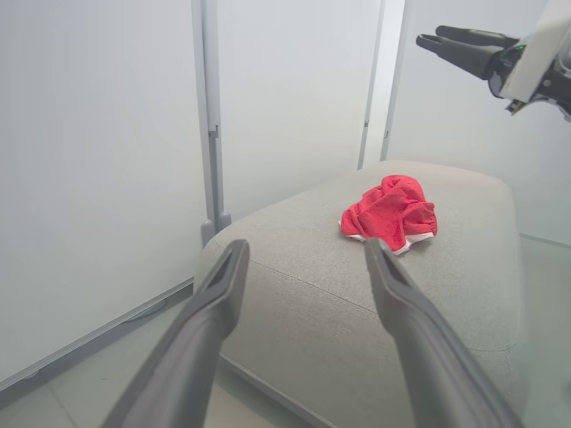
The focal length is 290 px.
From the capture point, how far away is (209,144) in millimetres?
800

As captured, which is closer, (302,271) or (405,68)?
(302,271)

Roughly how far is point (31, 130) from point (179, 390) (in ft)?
1.968

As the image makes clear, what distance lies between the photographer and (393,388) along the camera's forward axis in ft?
1.151

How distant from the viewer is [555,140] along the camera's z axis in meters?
0.982

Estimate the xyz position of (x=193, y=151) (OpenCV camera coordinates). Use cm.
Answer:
(-23.4, -16.1, 76.4)

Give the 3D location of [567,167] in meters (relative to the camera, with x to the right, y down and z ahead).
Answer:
(1.067, -0.174, 0.979)

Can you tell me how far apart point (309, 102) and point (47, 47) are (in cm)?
83.3

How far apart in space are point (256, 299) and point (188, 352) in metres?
0.415

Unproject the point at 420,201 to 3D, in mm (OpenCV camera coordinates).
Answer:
(221, -20, 460)

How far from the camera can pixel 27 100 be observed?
1.531ft

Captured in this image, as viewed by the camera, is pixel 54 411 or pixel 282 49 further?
pixel 282 49

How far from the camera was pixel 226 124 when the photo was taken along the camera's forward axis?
2.715ft

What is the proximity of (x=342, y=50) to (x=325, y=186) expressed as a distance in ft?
2.580

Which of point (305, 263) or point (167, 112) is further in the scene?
point (167, 112)

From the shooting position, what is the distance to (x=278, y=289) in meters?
0.444

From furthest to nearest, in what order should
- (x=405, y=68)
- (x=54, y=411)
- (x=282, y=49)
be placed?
(x=405, y=68) > (x=282, y=49) > (x=54, y=411)

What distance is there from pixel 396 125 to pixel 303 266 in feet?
3.793

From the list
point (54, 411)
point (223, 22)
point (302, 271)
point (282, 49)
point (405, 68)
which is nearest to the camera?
point (302, 271)

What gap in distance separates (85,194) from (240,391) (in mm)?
500

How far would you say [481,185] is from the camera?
2.707 feet

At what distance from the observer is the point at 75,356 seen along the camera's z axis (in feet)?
2.296

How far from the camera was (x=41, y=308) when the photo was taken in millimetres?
574
